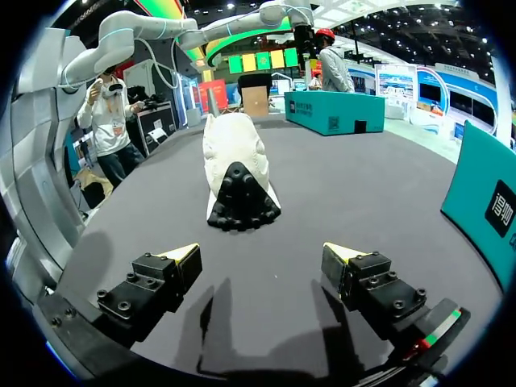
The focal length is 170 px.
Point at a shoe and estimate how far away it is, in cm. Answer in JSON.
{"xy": [235, 165], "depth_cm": 15.8}
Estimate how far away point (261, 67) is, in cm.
564.8
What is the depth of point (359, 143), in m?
0.41
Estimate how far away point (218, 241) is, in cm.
17.9
